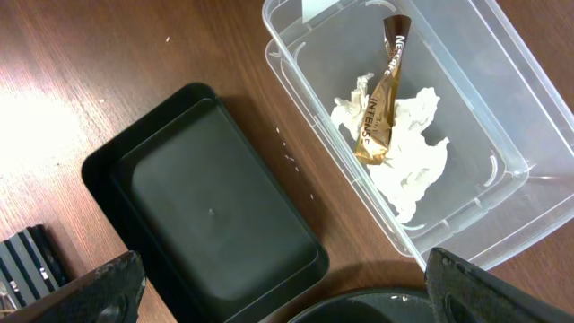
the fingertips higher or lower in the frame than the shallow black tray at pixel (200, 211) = Lower
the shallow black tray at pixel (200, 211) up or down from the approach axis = Down
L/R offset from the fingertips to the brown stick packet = Right: 9.8 cm
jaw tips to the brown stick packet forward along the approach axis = 23.8 cm
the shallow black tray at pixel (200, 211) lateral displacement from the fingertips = Left: 11.1 cm
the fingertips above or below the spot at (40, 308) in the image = Above
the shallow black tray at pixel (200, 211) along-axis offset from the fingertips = 23.4 cm
